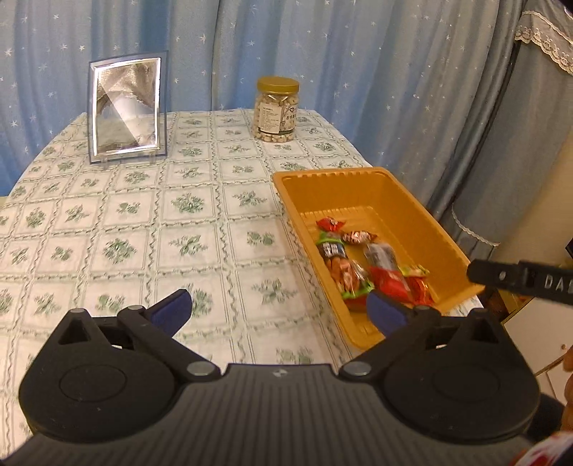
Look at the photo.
Input: Quick one: depth of the spot at (425, 366)?
a. 9 centimeters
b. 6 centimeters
c. 14 centimeters
d. 21 centimeters
Output: b
Input: camera to the spot at (370, 225) distance pls
a. 21 centimeters
b. 42 centimeters
Output: b
Input: What is the depth value of the spot at (89, 249)?
a. 4 centimeters
b. 8 centimeters
c. 16 centimeters
d. 31 centimeters
Output: d
Input: What is the distance between the spot at (331, 73) and the spot at (370, 76), measured point to point?
a. 56 centimeters
b. 105 centimeters
c. 16 centimeters
d. 30 centimeters
Output: c
Input: So how far away from us is the spot at (433, 42) in this picture?
a. 157 centimeters
b. 73 centimeters
Output: b
Input: Can you measure the spot at (370, 225) to the spot at (433, 42)?
a. 42 centimeters
b. 90 centimeters
Output: b
Input: Can you estimate how far the spot at (89, 249) is from the spot at (425, 366)?
a. 81 centimeters
b. 166 centimeters
c. 40 centimeters
d. 340 centimeters
Output: c
